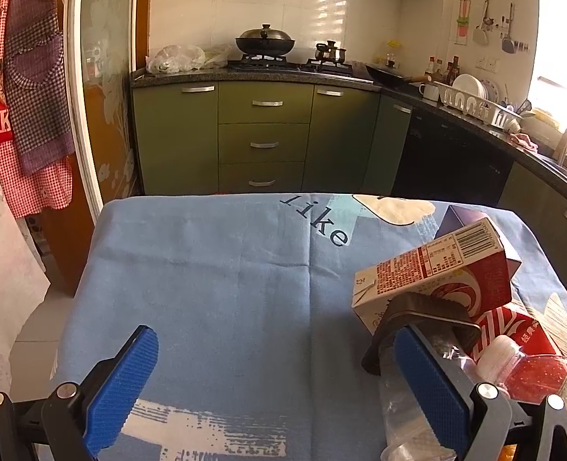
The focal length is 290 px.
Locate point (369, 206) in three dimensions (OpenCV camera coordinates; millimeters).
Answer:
(104, -30, 342)

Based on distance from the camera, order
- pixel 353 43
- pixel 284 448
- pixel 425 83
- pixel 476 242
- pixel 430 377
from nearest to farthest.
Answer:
pixel 430 377
pixel 284 448
pixel 476 242
pixel 425 83
pixel 353 43

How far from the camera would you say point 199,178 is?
1.44 metres

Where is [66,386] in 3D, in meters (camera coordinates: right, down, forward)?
(-0.064, 0.045, 0.058)

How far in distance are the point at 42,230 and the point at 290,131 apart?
48.28 inches

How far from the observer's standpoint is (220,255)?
0.879ft

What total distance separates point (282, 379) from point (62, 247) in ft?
3.53

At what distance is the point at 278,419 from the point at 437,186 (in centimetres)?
124.6

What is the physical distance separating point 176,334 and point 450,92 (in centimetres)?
160.5

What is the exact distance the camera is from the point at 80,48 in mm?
550

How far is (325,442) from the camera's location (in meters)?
0.14

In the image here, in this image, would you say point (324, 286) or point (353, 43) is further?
point (353, 43)

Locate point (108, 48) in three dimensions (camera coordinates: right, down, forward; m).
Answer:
(-0.638, -0.699, 0.783)

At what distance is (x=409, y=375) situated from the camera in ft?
0.30

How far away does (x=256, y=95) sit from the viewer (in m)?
1.28

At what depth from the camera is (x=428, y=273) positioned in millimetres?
175

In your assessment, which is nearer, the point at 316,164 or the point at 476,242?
the point at 476,242

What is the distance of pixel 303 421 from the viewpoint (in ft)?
0.51

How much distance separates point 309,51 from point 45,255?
1.90 m

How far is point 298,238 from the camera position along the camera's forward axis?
296mm

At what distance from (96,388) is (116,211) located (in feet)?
0.90

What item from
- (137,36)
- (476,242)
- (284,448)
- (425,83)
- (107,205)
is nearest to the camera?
(284,448)
